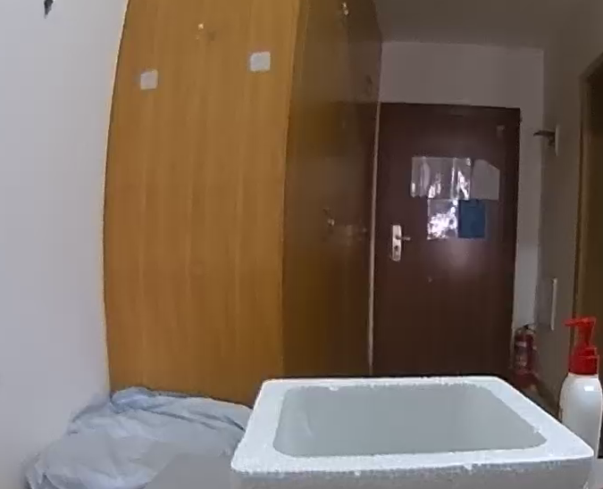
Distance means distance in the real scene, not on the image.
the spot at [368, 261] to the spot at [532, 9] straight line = 207.2 cm
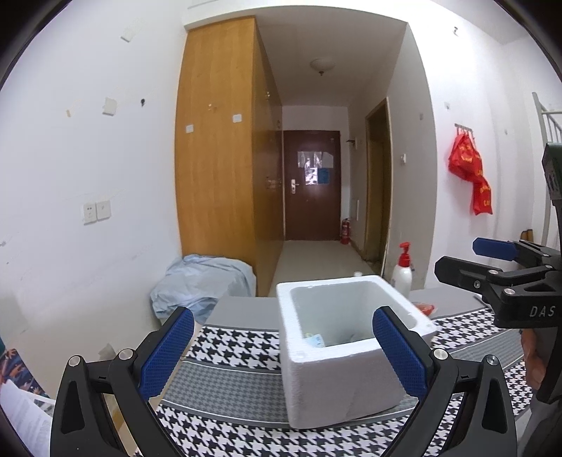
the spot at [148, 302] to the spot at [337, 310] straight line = 120.7 cm
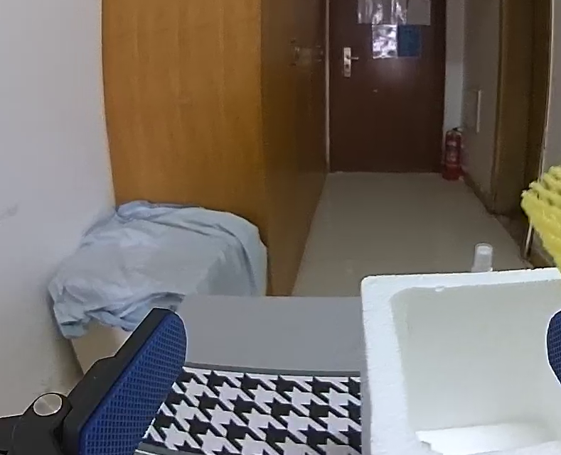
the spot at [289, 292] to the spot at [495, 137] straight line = 176.1 cm
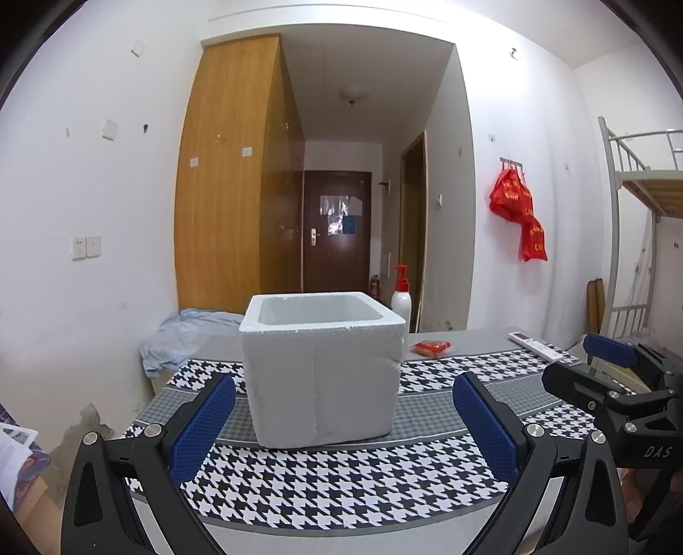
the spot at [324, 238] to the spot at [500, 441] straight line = 399.4 cm
